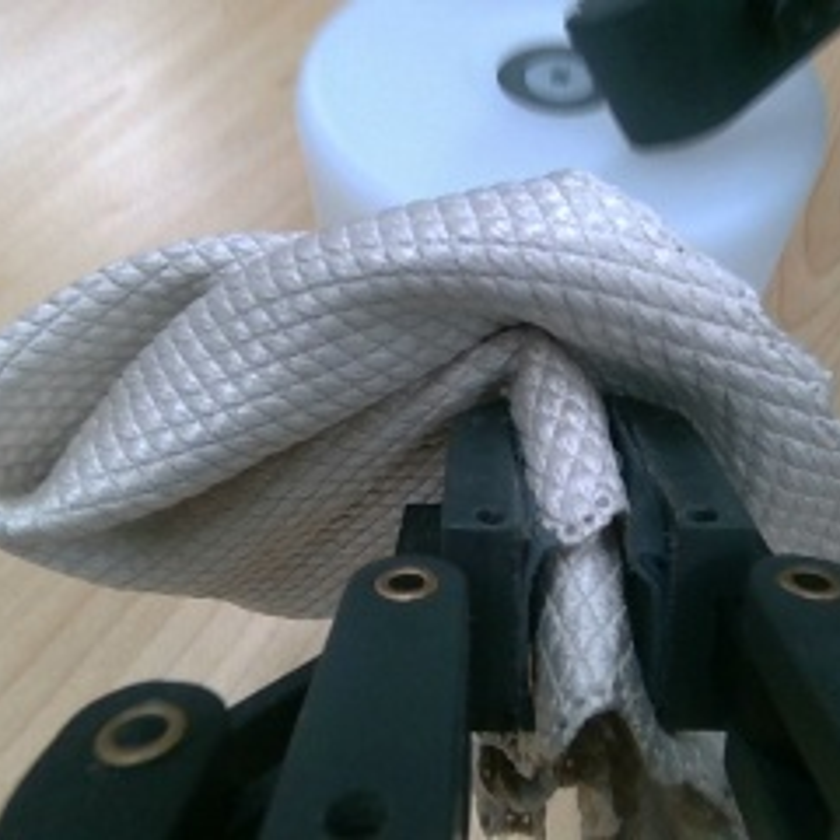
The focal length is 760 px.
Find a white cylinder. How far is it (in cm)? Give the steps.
Position in the image: (418, 131)
Endpoints: (298, 91), (817, 170)
Apparent size = √((817 − 298)² + (170 − 91)²) = 525 px
Physical size ≈ 7.8 cm
Depth = focal length × physical size / apparent size = 760 × 7.8 / 525 = 11.3 cm
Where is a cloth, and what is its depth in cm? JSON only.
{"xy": [180, 439], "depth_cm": 8.4}
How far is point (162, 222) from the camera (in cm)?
26.8
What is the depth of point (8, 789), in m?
0.170
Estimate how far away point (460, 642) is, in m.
0.062
